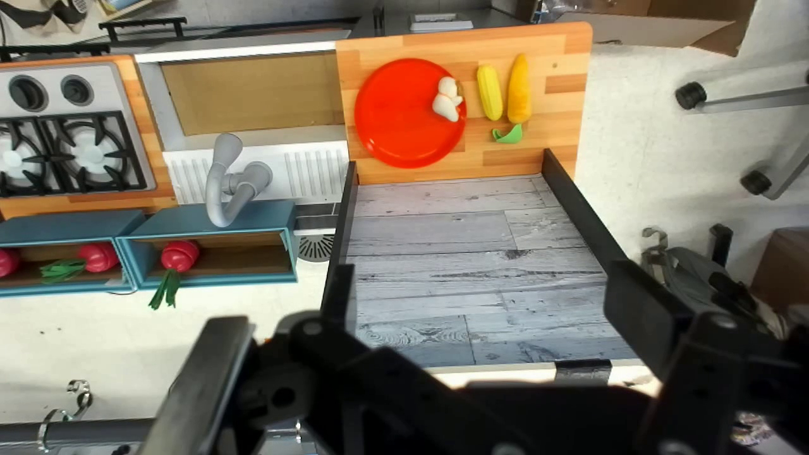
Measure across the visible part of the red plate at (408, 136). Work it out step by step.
True span ≈ 17.3 cm
Opposite edges: (384, 65), (433, 162)
Apparent span = sqrt((433 - 384)^2 + (162 - 65)^2) = 109 px
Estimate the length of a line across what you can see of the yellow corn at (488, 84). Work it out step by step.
True span ≈ 8.5 cm
Opposite edges: (485, 64), (495, 120)
Apparent span = sqrt((495 - 485)^2 + (120 - 64)^2) = 57 px
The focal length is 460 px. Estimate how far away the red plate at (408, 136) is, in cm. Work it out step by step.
Depth = focal length * true span / apparent span = 460 * 17.3 / 109 = 73.0 cm
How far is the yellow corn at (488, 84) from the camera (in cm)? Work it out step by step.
Depth = focal length * true span / apparent span = 460 * 8.5 / 57 = 68.6 cm
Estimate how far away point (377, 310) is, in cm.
51.8
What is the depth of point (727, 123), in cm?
128.4
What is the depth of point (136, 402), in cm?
179.2
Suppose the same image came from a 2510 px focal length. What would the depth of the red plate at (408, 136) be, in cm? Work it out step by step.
Depth = focal length * true span / apparent span = 2510 * 17.3 / 109 = 398.4 cm
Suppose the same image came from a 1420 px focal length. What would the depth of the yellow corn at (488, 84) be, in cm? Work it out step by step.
Depth = focal length * true span / apparent span = 1420 * 8.5 / 57 = 211.8 cm
